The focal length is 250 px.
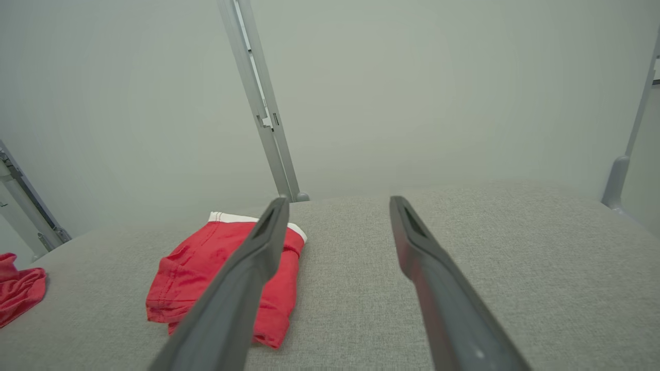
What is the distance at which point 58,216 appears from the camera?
100.7 cm

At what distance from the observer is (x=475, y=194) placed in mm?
417

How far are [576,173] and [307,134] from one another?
2.556ft

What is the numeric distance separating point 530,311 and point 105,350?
16.95 inches

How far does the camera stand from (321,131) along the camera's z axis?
0.744m

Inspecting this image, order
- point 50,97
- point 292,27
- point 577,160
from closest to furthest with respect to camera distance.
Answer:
point 292,27
point 577,160
point 50,97

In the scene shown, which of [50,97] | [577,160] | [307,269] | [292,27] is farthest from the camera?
[50,97]

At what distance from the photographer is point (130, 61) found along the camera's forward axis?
0.712 m

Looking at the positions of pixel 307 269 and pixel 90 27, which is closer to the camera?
pixel 307 269

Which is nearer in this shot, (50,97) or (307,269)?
(307,269)

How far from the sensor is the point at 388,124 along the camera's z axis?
0.712 m

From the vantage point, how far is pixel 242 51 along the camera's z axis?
2.213ft

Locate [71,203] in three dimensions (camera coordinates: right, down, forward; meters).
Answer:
(-1.024, 0.073, 0.967)

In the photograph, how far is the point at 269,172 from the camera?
823mm

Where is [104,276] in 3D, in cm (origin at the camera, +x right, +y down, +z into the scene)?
(-35.1, 14.3, 38.3)

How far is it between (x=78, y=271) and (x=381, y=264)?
19.97 inches

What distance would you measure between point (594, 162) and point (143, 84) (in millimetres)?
1315

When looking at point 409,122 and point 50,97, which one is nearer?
point 409,122

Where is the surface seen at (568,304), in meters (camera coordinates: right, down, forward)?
(0.214, 0.108, 0.221)

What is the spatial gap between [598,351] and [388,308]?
16.5cm

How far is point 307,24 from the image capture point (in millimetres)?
630

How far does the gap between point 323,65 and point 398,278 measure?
0.574 metres

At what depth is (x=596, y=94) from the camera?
0.614 metres
